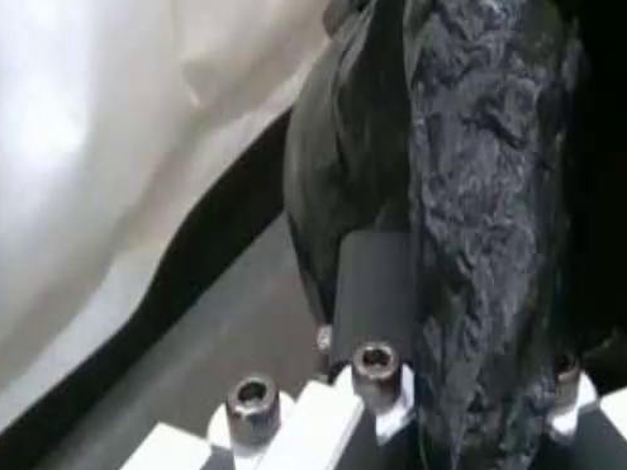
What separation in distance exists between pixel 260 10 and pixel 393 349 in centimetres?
26.4

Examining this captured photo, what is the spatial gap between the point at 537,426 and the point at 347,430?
1.16 inches

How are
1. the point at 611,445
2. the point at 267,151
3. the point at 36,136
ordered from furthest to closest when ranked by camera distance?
the point at 267,151 → the point at 36,136 → the point at 611,445

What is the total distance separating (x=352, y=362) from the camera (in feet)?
0.343

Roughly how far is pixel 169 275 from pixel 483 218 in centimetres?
35.1

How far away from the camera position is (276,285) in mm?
475

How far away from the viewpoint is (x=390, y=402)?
0.101m

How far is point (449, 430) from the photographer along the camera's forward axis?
92 mm

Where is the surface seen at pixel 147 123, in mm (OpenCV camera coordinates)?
(-77, -39, 300)

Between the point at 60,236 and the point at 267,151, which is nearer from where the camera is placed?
the point at 60,236

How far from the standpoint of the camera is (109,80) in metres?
0.274

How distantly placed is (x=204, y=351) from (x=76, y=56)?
0.710 feet

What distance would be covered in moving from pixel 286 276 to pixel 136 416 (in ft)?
0.426

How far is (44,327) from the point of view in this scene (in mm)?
285

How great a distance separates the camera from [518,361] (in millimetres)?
92

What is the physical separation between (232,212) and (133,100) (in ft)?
0.532

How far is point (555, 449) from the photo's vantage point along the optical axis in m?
0.095

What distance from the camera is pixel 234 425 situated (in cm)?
9.9

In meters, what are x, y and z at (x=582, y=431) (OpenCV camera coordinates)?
(0.040, 0.022, 0.090)

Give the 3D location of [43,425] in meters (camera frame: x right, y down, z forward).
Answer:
(-0.158, 0.084, 0.386)

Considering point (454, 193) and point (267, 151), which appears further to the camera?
point (267, 151)

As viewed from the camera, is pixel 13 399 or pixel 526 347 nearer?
pixel 526 347

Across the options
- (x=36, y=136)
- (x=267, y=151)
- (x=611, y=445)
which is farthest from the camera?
(x=267, y=151)
